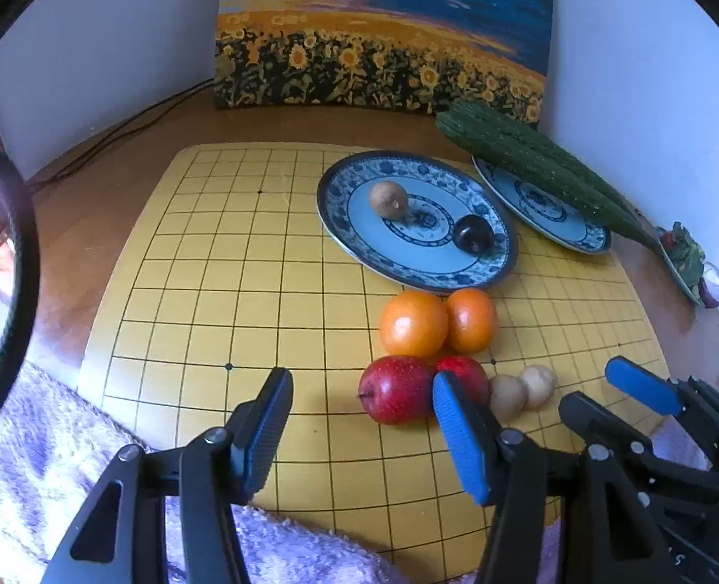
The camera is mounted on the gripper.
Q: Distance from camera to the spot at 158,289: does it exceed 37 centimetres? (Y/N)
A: N
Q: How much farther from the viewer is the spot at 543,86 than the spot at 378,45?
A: 6.1 centimetres
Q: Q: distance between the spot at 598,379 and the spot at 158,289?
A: 29.5 centimetres
